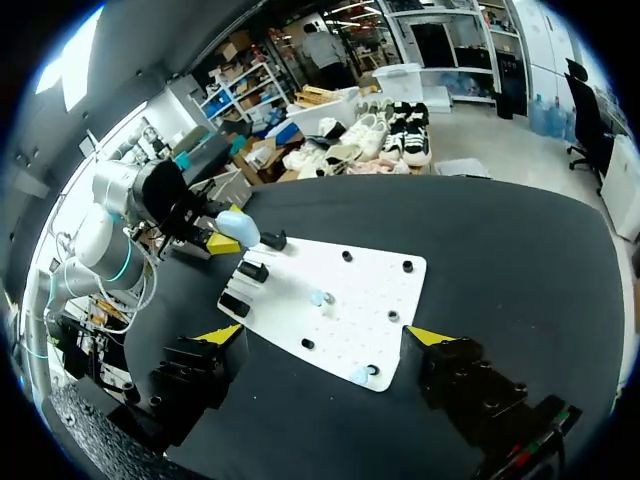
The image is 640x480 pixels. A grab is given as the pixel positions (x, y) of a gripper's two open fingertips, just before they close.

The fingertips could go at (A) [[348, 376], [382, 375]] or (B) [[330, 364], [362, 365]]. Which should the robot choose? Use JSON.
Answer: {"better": "A", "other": "finger_hits_object"}

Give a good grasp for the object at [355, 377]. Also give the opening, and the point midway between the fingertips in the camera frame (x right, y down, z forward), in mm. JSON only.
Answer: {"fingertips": [[362, 394], [368, 357]], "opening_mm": 38, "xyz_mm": [40, 122, 177]}

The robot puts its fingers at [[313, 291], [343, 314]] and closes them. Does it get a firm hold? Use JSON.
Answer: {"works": true}

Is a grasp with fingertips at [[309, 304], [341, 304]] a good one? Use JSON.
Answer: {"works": true}

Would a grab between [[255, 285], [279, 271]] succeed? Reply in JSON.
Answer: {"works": true}

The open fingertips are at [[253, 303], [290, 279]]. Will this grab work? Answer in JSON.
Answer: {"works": false, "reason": "misses"}

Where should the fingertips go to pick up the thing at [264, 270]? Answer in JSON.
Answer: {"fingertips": [[250, 290], [285, 266]]}

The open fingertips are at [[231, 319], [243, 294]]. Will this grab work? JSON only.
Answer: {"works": true}

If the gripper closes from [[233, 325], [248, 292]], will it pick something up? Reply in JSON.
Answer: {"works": true}

